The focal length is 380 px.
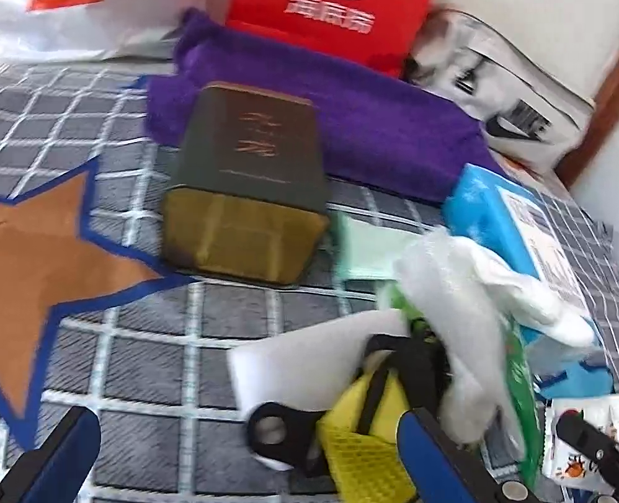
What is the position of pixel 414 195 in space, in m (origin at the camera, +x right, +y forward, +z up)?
(0.092, 0.322, 0.050)

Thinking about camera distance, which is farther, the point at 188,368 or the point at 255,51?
the point at 255,51

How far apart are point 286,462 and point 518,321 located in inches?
5.84

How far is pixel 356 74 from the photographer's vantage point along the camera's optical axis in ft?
1.42

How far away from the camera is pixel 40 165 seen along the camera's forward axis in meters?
0.22

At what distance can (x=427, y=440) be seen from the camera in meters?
0.09

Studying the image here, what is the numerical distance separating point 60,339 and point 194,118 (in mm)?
139

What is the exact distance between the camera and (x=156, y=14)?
0.31m

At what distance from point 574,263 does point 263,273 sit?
1.372ft

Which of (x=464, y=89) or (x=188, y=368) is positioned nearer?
(x=188, y=368)

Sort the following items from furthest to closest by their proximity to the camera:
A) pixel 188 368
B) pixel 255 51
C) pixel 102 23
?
pixel 255 51
pixel 102 23
pixel 188 368

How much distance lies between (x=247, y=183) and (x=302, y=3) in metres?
0.33

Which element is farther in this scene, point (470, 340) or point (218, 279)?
point (218, 279)

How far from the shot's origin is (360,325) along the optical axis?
160 millimetres

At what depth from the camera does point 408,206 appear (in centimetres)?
31.9

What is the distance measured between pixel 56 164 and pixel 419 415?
0.876 ft

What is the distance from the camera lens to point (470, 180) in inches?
11.53

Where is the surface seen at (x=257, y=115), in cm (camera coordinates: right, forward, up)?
(-2.8, 21.6, 8.1)

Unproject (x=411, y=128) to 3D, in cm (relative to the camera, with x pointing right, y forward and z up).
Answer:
(12.4, 42.9, 14.8)

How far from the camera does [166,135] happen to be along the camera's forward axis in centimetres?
25.9

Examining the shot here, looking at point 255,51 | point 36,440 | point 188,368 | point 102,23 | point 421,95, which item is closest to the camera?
point 36,440

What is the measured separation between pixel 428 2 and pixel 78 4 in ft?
1.25

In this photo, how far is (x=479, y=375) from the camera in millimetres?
148
